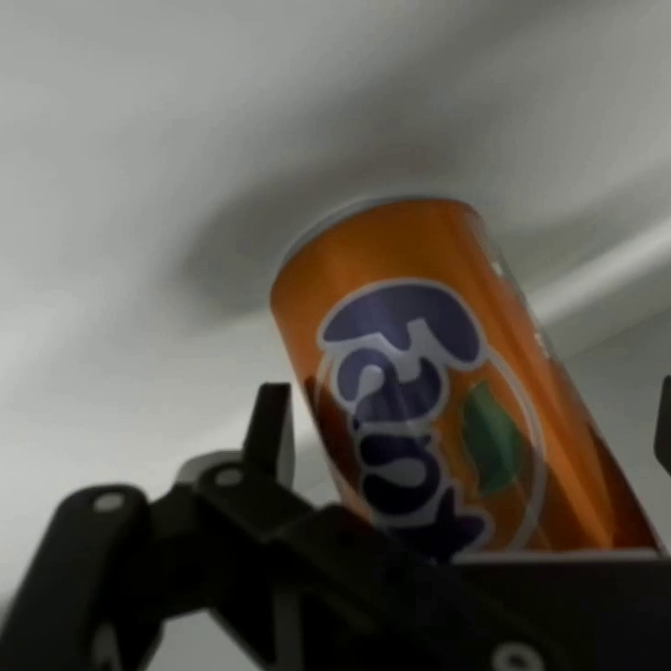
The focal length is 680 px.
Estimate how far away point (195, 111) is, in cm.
11.2
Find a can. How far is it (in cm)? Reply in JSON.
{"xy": [410, 391], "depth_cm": 13.7}
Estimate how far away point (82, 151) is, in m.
0.110
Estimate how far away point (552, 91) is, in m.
0.143
